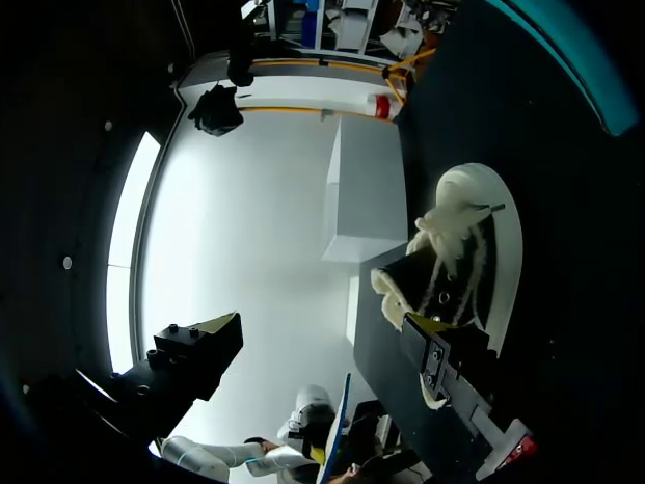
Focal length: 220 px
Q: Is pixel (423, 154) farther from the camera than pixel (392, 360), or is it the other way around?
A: Pixel (392, 360).
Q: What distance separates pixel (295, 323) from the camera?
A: 1.51 m.
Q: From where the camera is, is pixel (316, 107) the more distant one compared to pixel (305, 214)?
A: Yes.
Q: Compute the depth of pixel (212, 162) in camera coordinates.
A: 1.69 m.
